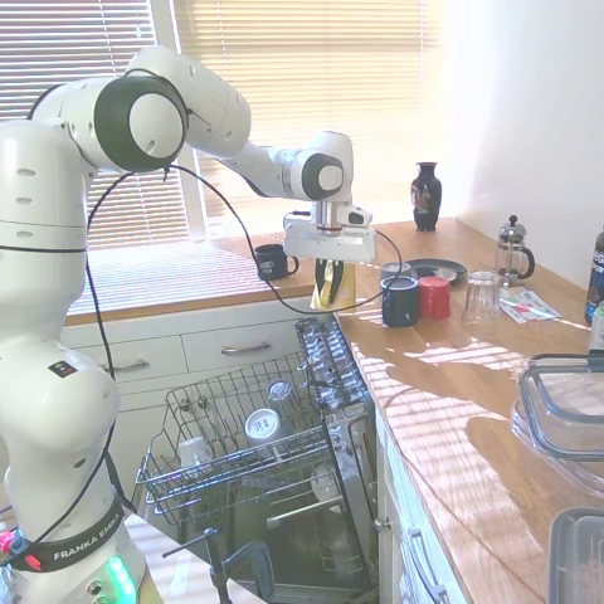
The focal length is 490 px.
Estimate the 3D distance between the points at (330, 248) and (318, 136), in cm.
22.5
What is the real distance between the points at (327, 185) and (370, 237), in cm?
14.9
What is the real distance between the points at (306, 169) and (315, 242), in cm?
19.5
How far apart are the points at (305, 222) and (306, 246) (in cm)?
5.1
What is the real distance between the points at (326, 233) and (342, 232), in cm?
3.7
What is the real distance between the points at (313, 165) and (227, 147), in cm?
19.9
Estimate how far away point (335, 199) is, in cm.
97.6
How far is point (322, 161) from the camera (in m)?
0.890
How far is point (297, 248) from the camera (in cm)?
105.0
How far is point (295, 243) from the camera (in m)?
1.048
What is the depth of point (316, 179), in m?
0.885
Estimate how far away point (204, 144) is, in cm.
70.2
